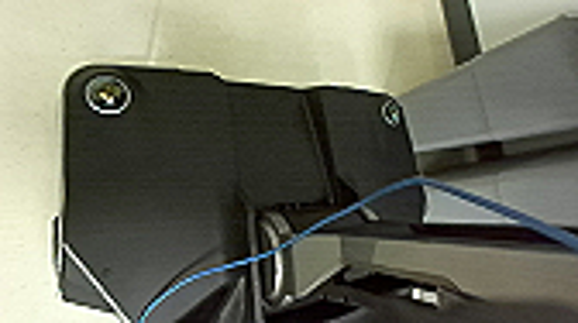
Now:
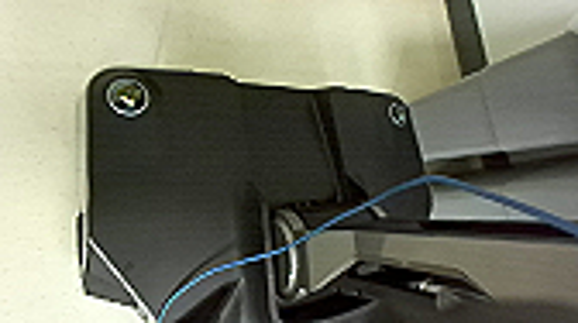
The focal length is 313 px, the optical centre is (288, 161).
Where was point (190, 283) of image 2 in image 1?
[170, 290]
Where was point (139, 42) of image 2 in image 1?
[125, 37]
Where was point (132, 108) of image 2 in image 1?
[112, 106]
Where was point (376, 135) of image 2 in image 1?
[368, 135]
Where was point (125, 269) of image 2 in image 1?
[101, 276]
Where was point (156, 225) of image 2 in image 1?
[136, 228]
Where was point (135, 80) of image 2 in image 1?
[116, 77]
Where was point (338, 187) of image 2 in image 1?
[328, 188]
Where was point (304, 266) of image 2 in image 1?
[290, 271]
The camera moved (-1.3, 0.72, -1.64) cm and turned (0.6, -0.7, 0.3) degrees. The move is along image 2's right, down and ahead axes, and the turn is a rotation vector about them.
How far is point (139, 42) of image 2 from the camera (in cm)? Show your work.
Match in image 1: (125, 37)
Lens distortion: small
With the camera's turn undone = (125, 37) rotated by (-0.6, 0.7, -0.3) degrees = (130, 42)
Disparity in x = 130 − 139 = -9 px, too small to triangulate
Depth by eye ≈ 74.3 cm
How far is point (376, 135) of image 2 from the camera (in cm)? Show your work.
Match in image 1: (368, 135)
Lens distortion: small
With the camera's turn undone = (368, 135) rotated by (-0.6, 0.7, -0.3) degrees = (372, 138)
Disparity in x = 372 − 376 = -4 px, too small to triangulate
Depth by eye ≈ 65.7 cm
